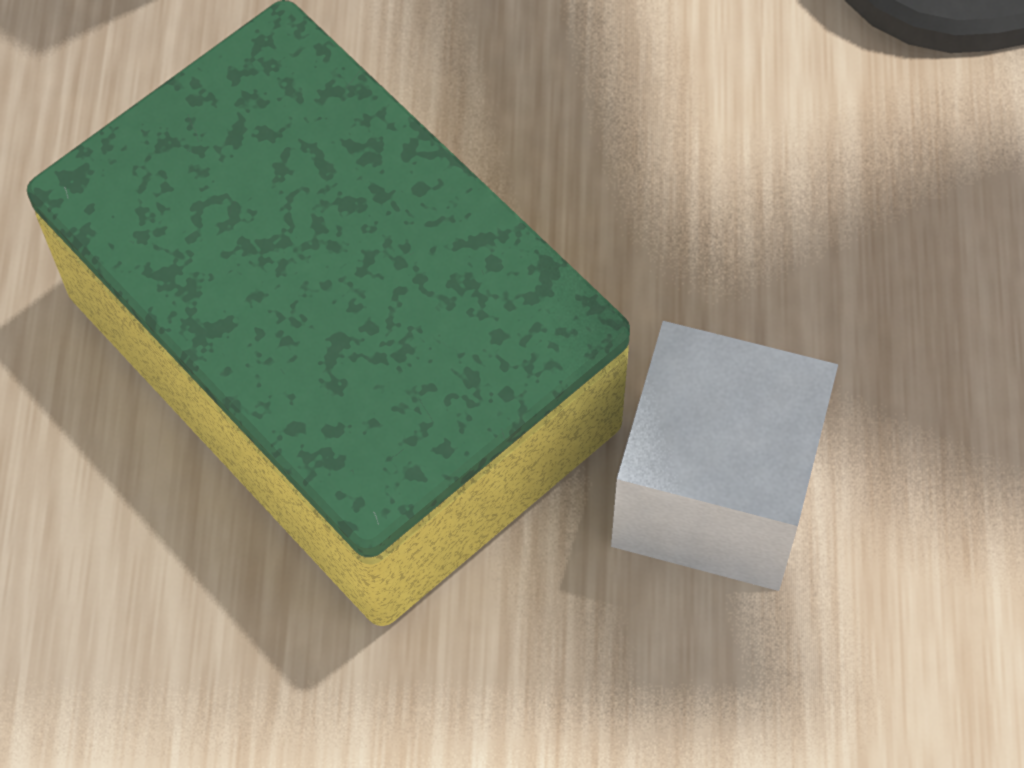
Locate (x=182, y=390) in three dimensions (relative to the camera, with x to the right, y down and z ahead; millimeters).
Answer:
(-55, 1, 368)

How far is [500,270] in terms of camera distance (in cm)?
35.7

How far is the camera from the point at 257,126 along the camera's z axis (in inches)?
14.53

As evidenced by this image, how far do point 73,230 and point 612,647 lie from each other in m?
0.113

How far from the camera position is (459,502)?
0.351m

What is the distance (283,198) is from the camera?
0.363m

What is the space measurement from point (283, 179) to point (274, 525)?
0.060m

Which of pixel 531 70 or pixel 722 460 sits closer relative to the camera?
pixel 722 460

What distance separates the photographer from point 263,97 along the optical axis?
0.371m

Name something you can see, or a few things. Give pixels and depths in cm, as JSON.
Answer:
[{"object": "block", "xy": [721, 455], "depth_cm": 35.2}]

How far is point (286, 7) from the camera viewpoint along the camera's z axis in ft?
1.245

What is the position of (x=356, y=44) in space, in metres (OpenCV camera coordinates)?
(-0.030, -0.065, 0.423)

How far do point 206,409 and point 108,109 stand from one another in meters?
0.083

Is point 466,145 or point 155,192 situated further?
point 466,145

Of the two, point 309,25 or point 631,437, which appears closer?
point 631,437

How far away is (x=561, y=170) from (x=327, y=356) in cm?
8.0

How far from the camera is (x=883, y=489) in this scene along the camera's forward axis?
382 mm

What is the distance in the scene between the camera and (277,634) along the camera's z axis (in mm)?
371
